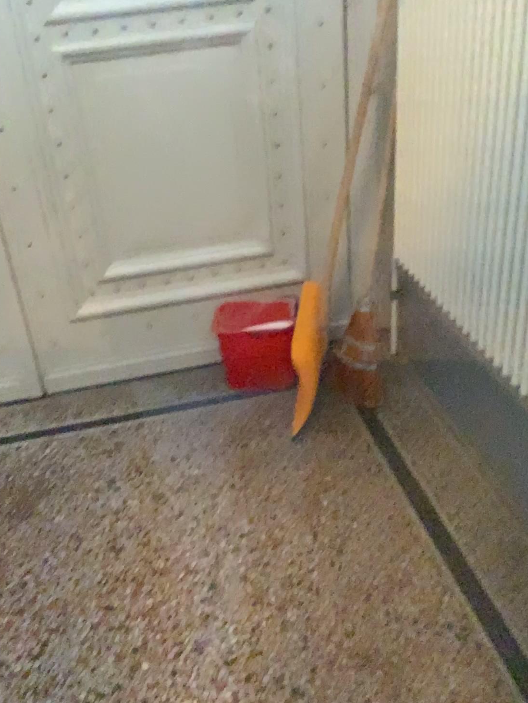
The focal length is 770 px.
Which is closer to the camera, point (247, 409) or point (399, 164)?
point (247, 409)

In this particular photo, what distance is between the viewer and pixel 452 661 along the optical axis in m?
1.73

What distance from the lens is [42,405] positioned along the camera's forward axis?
263 cm

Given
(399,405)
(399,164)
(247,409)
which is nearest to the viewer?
(247,409)

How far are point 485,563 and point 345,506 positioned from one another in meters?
0.40

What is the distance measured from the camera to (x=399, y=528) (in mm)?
2085

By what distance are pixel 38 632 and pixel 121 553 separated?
318mm

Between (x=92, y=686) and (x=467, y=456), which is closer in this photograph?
(x=92, y=686)

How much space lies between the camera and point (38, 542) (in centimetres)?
218

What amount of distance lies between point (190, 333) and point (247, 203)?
567 mm

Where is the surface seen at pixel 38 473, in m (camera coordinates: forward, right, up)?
(2.45, -0.72, -0.39)

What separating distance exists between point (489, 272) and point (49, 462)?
148 cm

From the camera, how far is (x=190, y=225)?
1.12 m

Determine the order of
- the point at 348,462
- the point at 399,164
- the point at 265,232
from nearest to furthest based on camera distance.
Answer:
the point at 265,232, the point at 348,462, the point at 399,164

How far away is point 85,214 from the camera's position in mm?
1060

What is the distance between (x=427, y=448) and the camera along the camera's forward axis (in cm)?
239

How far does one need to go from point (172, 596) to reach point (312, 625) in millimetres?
387

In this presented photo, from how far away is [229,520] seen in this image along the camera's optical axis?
208 centimetres

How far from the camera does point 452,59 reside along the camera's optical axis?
1970 mm

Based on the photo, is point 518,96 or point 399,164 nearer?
point 518,96

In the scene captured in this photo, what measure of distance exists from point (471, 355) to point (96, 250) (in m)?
1.51

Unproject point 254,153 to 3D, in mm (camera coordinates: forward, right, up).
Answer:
(1065, -13, 274)

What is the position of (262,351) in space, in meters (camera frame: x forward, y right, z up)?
(1.20, 0.00, 0.00)
